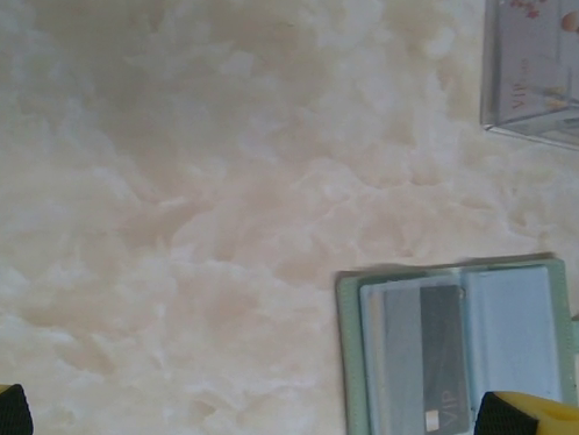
Which of these is closer to the viewer: the spot at (535,168) or the spot at (152,154)?
A) the spot at (152,154)
B) the spot at (535,168)
A)
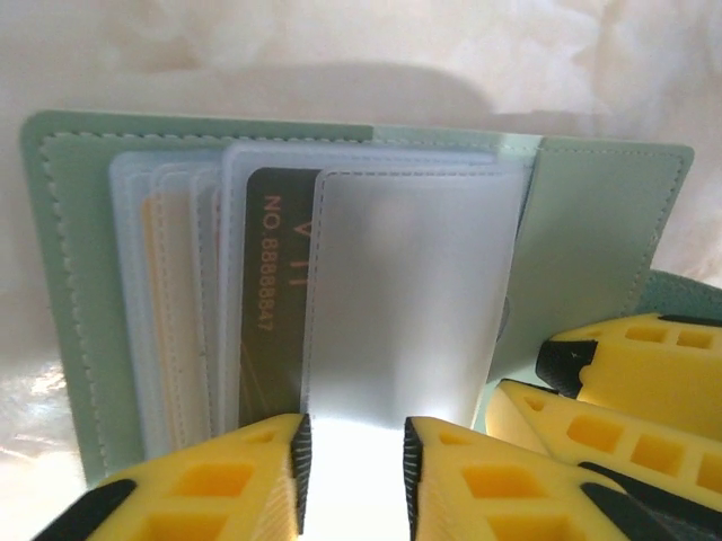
Which of these is closer to the viewer: the spot at (402,399) or the spot at (232,467)?
A) the spot at (232,467)
B) the spot at (402,399)
A)
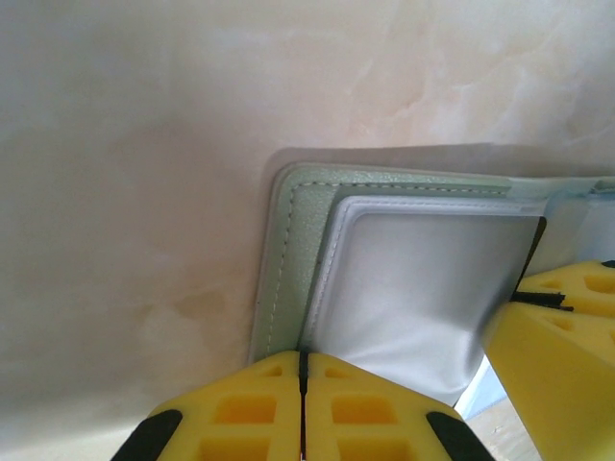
Which of these is closer to the viewer: the spot at (566,405) or the spot at (369,446)?
A) the spot at (369,446)
B) the spot at (566,405)
A)
